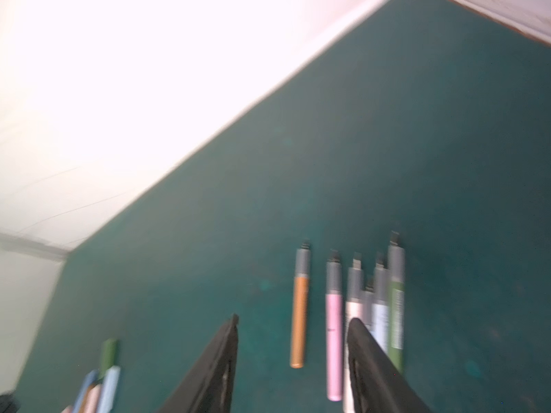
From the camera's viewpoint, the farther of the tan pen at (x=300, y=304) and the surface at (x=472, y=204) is the tan pen at (x=300, y=304).
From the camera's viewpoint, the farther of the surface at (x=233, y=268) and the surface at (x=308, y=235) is the surface at (x=233, y=268).
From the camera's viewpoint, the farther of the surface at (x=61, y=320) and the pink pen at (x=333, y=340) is the surface at (x=61, y=320).
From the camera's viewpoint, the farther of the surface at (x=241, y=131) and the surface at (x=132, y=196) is the surface at (x=132, y=196).
